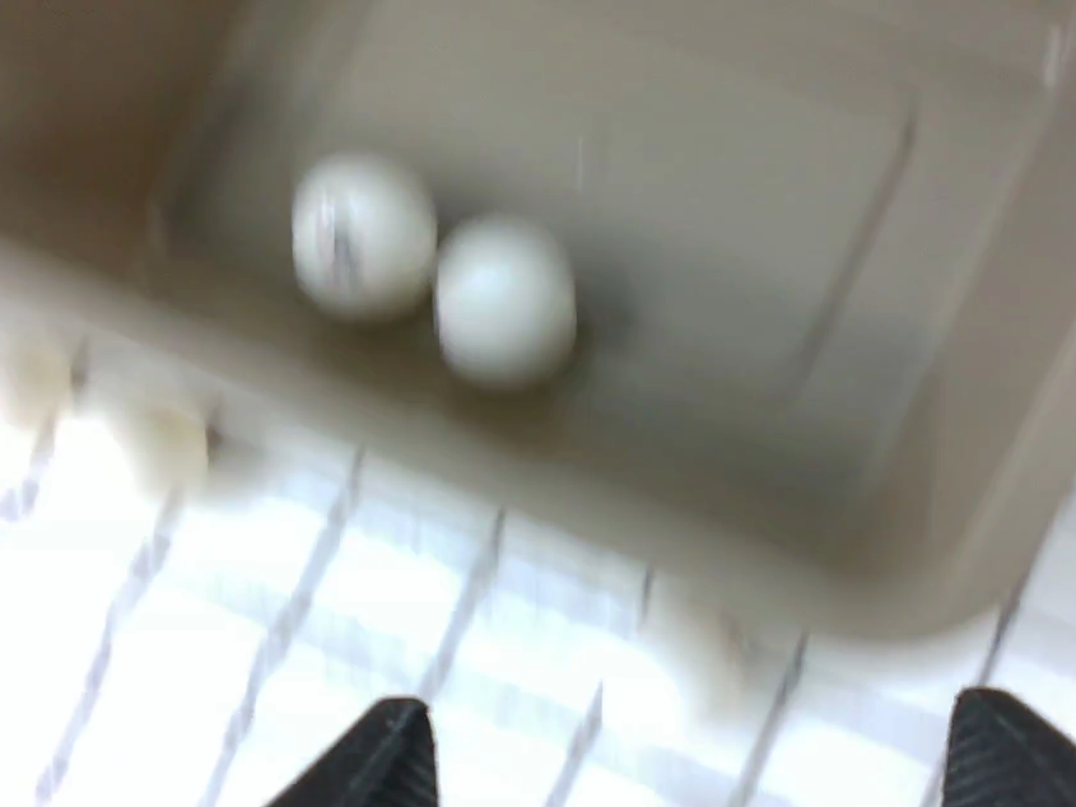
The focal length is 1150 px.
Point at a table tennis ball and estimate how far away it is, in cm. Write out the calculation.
Position in the image: (506, 290)
Opposite edges: (436, 303), (574, 303)
Size in pixels = 574 − 436 = 138 px
Real size ≈ 3.7 cm
Depth = focal length × real size ÷ size in pixels = 1150 × 3.7 ÷ 138 = 30.8 cm
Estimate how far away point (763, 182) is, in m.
0.330
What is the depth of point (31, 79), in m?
0.308
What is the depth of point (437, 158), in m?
0.340
